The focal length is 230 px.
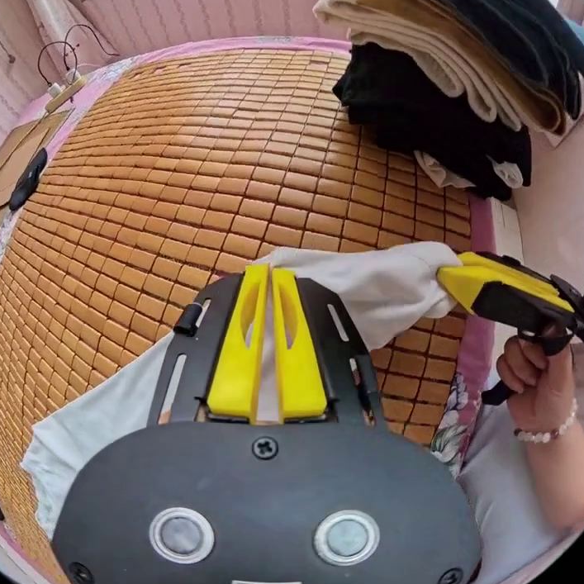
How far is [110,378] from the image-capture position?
0.181m

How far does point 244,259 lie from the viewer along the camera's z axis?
0.717 ft

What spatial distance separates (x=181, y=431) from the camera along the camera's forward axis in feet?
0.162

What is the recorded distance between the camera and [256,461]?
4.6 centimetres

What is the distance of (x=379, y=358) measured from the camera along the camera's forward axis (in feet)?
0.617

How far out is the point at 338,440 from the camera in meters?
0.051

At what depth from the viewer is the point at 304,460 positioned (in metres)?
0.047
